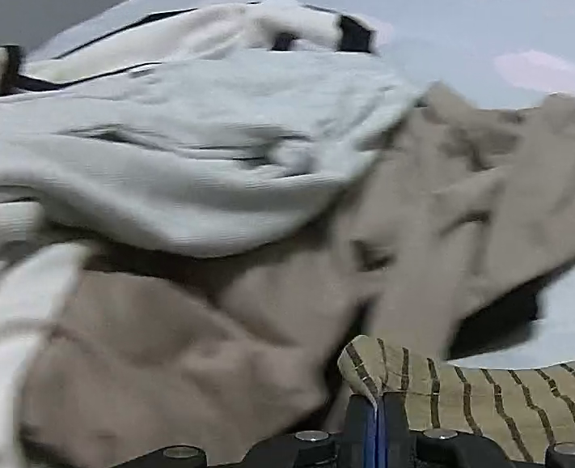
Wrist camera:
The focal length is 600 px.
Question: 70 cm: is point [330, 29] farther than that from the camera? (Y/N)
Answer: N

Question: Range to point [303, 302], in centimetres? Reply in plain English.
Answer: Relative to the camera, point [303, 302] sits at a depth of 20.9 cm.

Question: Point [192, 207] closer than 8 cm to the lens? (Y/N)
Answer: N

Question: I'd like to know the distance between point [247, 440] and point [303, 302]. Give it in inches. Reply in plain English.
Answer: The estimated distance from point [303, 302] to point [247, 440] is 2.2 in.

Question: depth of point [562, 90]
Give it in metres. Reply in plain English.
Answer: Point [562, 90] appears at a camera distance of 0.365 m.

